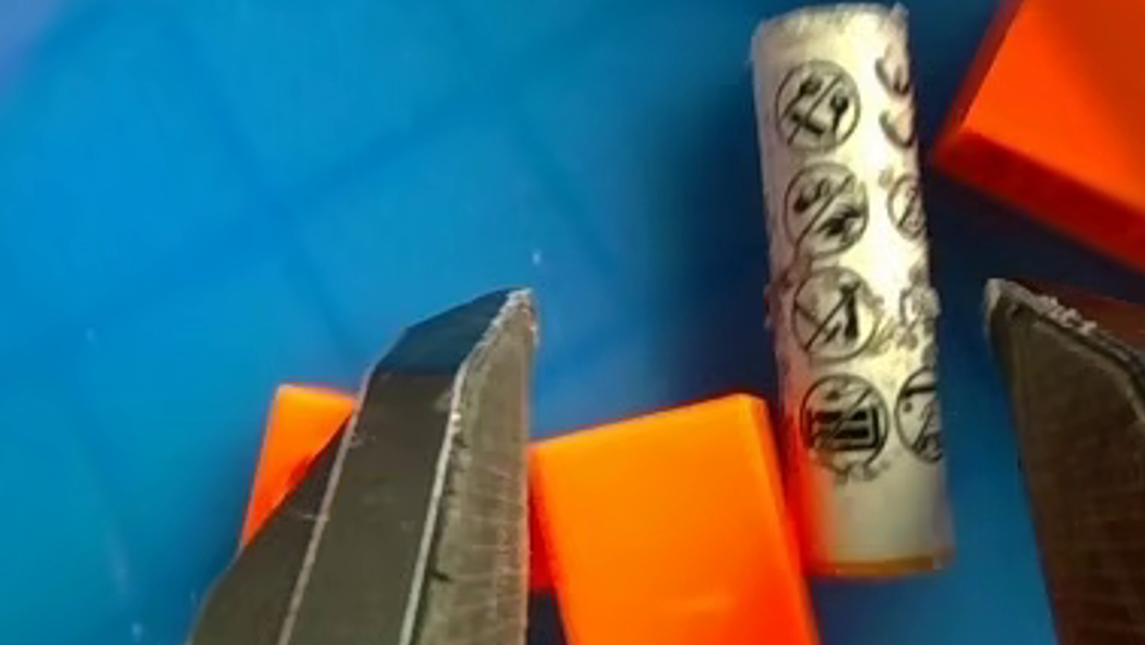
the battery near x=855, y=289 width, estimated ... 14 mm
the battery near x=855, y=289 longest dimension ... 49 mm
